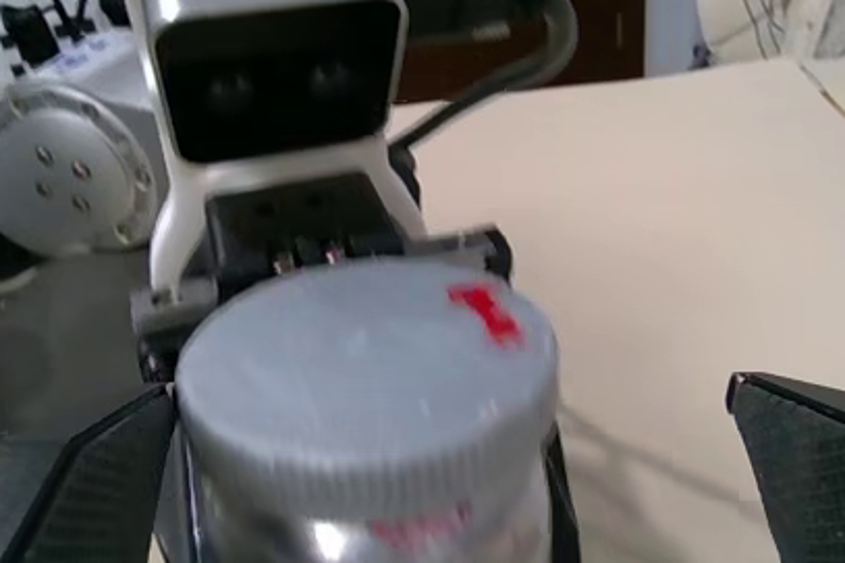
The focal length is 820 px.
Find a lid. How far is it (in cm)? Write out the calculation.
Pixel: (368, 381)
Opposite edges: (179, 390), (555, 390)
Size in pixels = 555 − 179 = 376 px
Physical size ≈ 4.3 cm
Distance from the camera = focal length × physical size / size in pixels = 820 × 4.3 / 376 = 9.4 cm
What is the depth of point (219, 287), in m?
0.153
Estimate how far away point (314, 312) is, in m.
0.109
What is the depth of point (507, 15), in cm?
15.6
